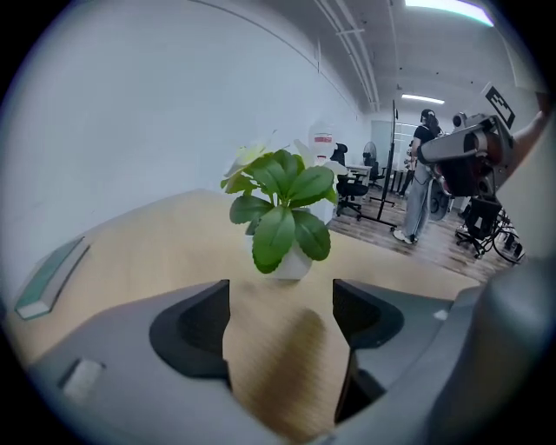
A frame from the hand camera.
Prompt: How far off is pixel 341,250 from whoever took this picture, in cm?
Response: Around 17.9 cm.

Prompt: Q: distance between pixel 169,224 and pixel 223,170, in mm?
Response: About 576 mm.

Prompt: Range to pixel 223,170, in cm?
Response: Around 74.2 cm.

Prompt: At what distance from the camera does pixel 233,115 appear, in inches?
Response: I'd say 26.0 in.

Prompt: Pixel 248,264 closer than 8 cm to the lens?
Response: no

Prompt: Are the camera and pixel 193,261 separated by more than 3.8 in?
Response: yes

